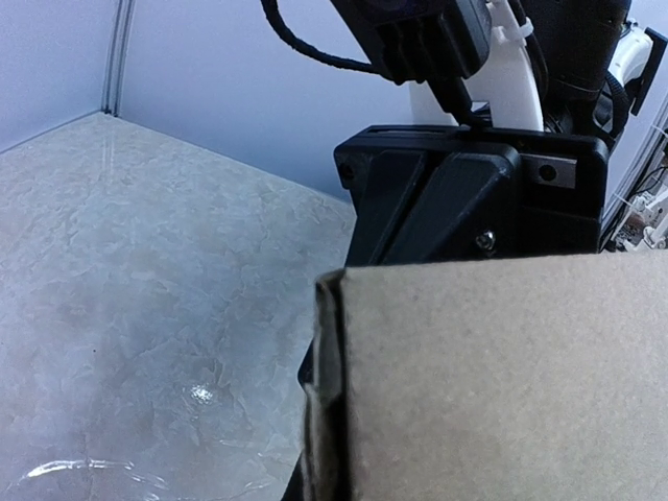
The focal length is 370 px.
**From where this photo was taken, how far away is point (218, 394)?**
That's 27.1 cm.

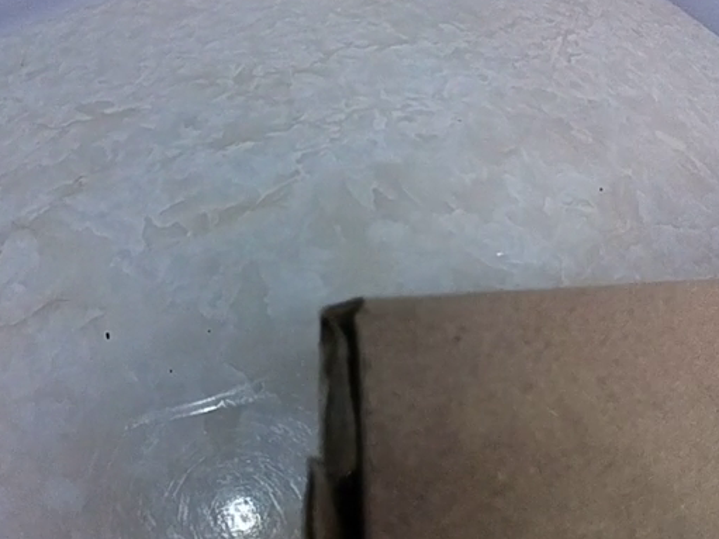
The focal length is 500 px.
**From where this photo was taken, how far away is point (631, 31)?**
That's 40.2 cm.

